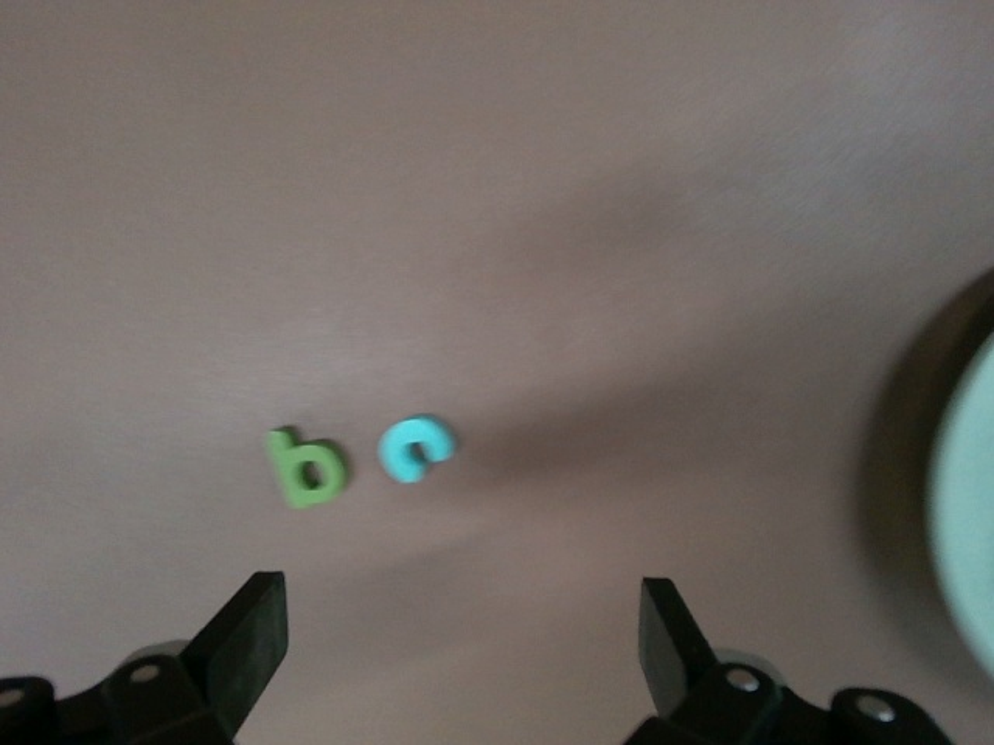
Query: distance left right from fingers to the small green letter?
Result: left 65 mm
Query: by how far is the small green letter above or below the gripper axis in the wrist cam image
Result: up 18 mm
